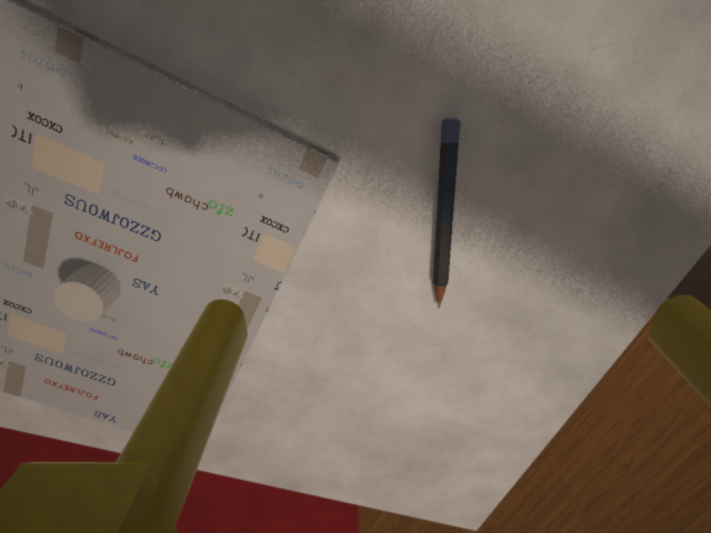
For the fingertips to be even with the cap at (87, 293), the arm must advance 92 mm.
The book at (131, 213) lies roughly 183 mm from the fingertips.
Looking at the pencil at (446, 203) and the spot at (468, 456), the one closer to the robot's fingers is the pencil at (446, 203).
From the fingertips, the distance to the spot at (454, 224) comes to 134 mm.
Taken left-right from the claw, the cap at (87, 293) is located 166 mm left.
